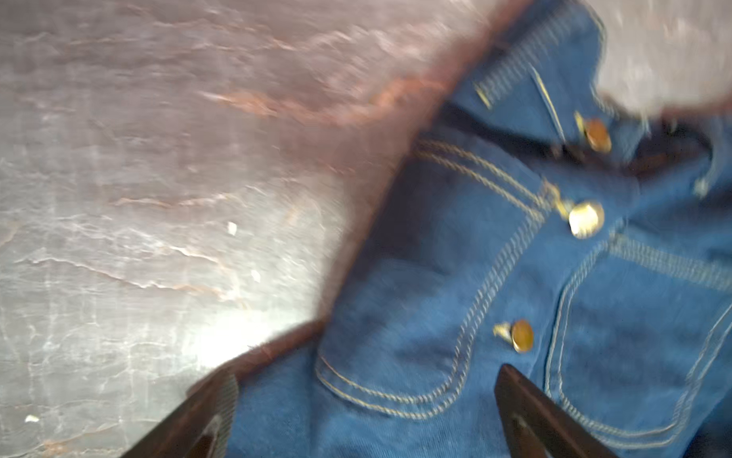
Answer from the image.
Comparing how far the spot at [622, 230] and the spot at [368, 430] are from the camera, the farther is the spot at [622, 230].
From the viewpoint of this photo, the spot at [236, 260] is 154 millimeters away.
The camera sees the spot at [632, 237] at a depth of 165 millimeters.
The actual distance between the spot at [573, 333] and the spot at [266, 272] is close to 202 millimeters.
